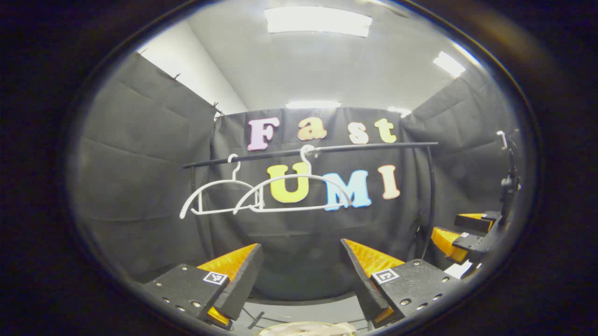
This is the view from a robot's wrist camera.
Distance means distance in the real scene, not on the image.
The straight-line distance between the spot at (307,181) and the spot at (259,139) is 21.1 inches.
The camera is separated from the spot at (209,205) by 37.9 inches.
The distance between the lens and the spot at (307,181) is 39.7 inches.
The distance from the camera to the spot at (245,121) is 47.4 inches.
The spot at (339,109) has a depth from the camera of 44.4 inches.
